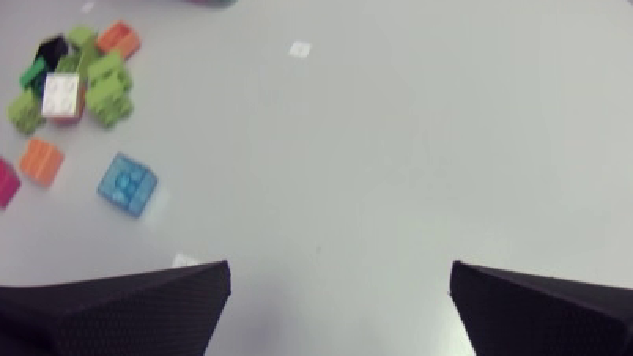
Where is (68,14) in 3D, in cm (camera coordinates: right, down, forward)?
(-30.8, -19.7, 32.7)

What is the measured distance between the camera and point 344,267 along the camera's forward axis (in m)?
0.222

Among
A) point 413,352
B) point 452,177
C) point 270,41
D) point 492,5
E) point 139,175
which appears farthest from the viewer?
point 492,5

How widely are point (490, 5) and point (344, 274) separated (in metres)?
0.330

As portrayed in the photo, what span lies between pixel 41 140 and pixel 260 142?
19.3cm

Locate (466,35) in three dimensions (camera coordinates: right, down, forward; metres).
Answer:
(0.145, -0.140, 0.309)

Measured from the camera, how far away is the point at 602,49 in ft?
1.060

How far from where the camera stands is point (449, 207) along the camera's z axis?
0.238 meters

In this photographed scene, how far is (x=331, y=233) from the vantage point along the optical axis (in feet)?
0.756

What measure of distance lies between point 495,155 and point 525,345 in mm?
219

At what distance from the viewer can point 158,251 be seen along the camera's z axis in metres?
0.223

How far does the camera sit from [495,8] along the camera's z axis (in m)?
0.332

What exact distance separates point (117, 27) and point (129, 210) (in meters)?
0.189

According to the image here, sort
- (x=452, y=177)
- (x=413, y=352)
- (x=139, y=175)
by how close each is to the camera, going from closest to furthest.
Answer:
(x=413, y=352) → (x=139, y=175) → (x=452, y=177)

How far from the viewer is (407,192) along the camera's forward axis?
0.242 meters

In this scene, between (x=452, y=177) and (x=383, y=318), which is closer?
(x=383, y=318)

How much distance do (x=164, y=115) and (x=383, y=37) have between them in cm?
20.0

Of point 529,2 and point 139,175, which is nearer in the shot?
point 139,175

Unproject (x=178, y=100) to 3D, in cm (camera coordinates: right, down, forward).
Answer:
(-11.3, -6.3, 27.2)

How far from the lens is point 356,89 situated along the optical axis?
277 mm

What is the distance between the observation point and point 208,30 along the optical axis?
0.997 ft

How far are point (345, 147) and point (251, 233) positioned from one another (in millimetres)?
90

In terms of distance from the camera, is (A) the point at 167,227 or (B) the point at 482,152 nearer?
(A) the point at 167,227
